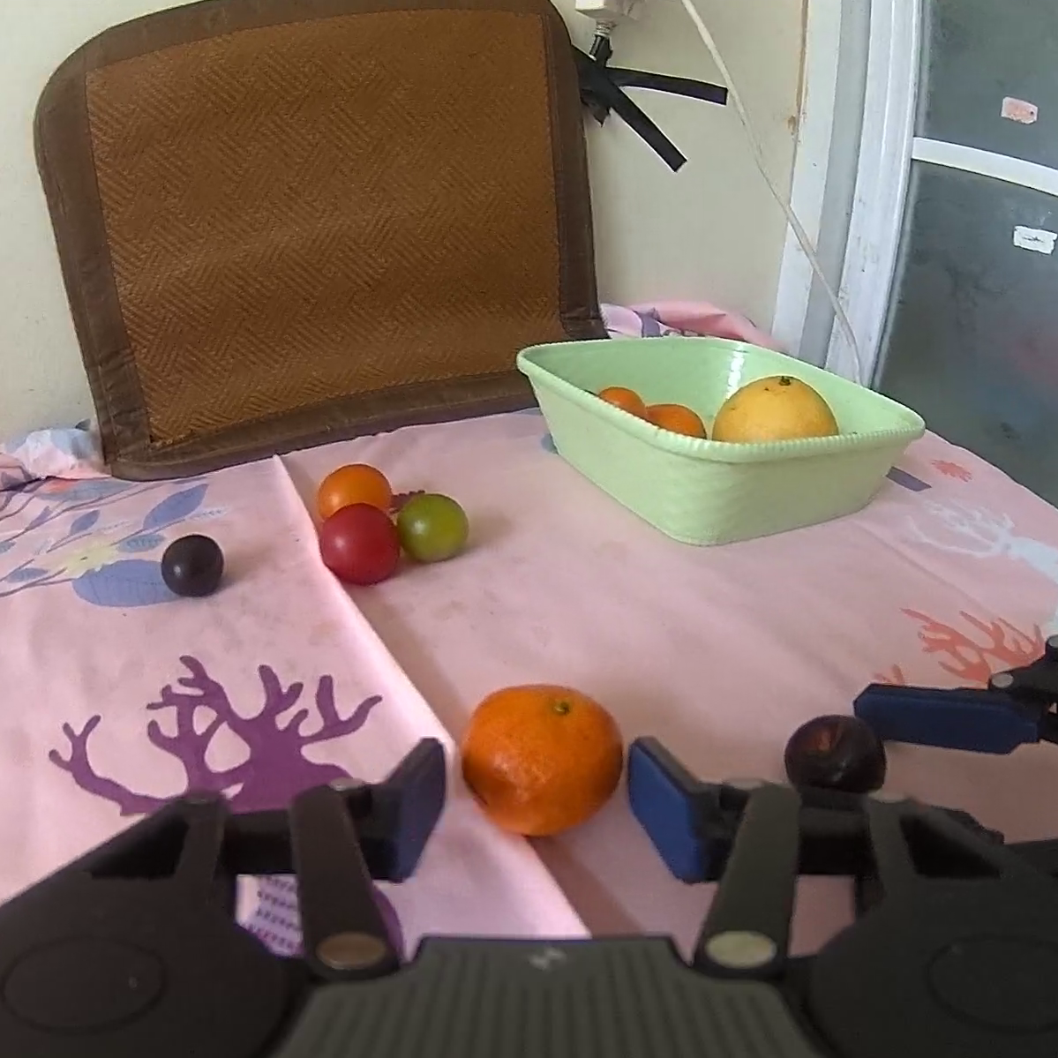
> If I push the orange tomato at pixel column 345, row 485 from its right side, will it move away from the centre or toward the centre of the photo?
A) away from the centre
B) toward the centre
A
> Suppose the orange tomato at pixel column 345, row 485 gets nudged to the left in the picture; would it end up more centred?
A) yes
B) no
B
